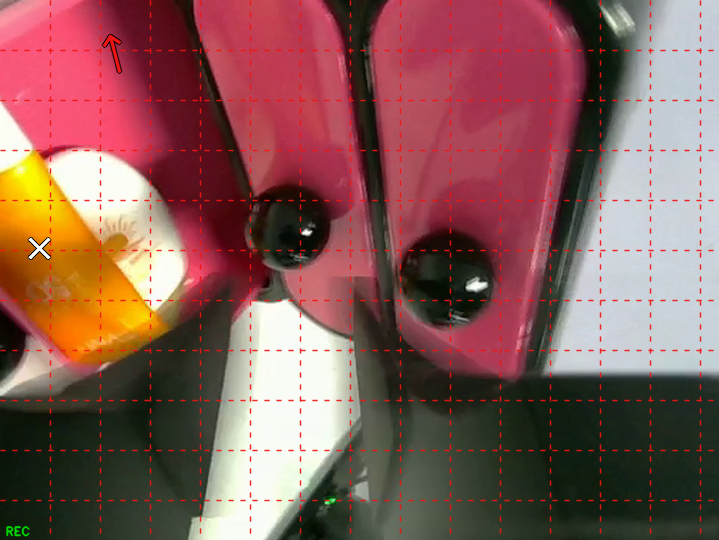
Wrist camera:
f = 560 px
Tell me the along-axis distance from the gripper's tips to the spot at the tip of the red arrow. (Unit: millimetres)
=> 95
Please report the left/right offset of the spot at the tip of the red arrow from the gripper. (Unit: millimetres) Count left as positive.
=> 67
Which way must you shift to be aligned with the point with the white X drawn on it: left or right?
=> left
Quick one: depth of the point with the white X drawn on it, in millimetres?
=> 168
